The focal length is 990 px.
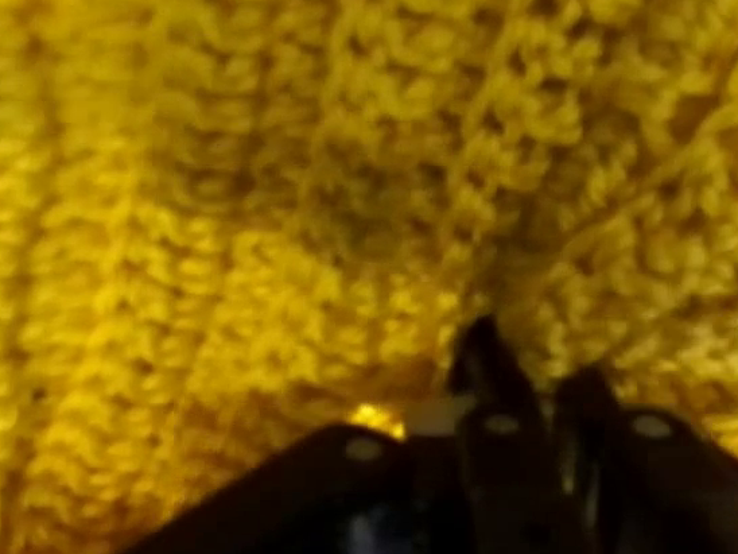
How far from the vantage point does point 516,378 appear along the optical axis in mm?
141

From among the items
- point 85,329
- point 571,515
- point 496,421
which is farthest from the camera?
point 85,329

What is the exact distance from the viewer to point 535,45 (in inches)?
5.54

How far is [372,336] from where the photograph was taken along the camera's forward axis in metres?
0.152

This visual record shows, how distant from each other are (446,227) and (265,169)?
0.028 meters

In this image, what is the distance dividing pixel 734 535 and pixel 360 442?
43 mm

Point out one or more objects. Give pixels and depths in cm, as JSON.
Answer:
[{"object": "yellow towel", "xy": [240, 111], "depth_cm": 14.2}]

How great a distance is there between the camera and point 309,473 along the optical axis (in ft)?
0.375

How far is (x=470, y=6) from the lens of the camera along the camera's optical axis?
13.9cm

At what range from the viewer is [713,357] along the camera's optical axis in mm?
151

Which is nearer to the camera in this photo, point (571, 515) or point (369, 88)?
point (571, 515)

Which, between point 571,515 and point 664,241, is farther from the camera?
point 664,241

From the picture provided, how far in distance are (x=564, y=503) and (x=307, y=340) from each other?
0.191ft

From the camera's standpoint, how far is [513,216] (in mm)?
150

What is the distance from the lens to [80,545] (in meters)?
0.154

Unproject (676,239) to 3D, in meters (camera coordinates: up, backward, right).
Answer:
(0.006, -0.147, 0.045)

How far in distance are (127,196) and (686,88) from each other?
83 millimetres

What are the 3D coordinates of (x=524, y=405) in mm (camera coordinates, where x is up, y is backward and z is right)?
(-17, -133, 21)
